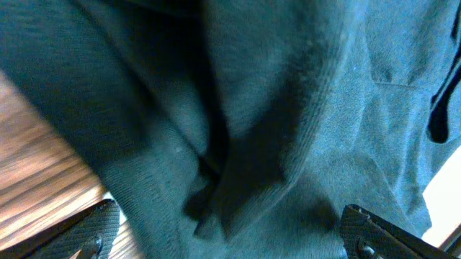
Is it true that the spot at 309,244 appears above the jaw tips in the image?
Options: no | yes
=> no
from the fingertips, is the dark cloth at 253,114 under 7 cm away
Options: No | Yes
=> Yes
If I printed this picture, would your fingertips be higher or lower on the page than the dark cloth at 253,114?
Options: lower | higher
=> lower
